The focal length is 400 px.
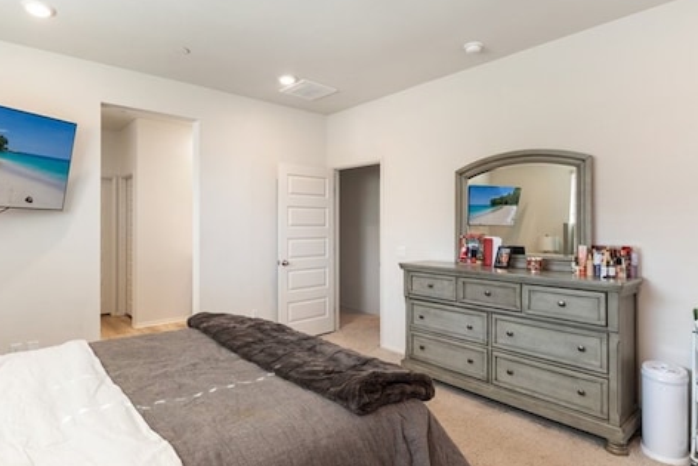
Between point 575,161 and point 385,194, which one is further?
point 385,194

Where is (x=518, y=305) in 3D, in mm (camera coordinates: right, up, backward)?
(1162, -496, -2846)

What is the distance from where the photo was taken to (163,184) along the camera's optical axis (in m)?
5.20

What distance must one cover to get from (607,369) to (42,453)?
2768 millimetres

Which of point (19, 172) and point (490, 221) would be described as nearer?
point (19, 172)

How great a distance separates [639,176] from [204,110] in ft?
12.3

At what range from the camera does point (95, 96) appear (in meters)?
3.39

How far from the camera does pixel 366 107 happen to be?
4.64 meters

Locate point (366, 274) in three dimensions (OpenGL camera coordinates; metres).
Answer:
(0.26, -0.65, -6.43)

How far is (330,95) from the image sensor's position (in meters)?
4.32

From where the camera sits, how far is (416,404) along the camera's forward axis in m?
1.51

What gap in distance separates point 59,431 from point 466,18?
3.07 meters

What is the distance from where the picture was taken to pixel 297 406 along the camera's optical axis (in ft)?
4.58

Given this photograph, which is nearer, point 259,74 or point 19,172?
point 19,172

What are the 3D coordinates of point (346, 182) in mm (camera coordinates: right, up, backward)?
(-47, 831, -6608)

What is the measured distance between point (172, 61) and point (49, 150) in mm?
1213

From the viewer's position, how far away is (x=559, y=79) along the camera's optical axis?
3101 millimetres

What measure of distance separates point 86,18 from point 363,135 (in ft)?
9.30

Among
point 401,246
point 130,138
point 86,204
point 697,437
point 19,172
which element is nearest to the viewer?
point 697,437

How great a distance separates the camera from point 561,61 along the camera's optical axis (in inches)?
121

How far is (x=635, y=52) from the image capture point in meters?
2.74

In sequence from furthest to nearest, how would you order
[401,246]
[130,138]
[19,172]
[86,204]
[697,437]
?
1. [130,138]
2. [401,246]
3. [86,204]
4. [19,172]
5. [697,437]

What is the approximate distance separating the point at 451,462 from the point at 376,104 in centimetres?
379
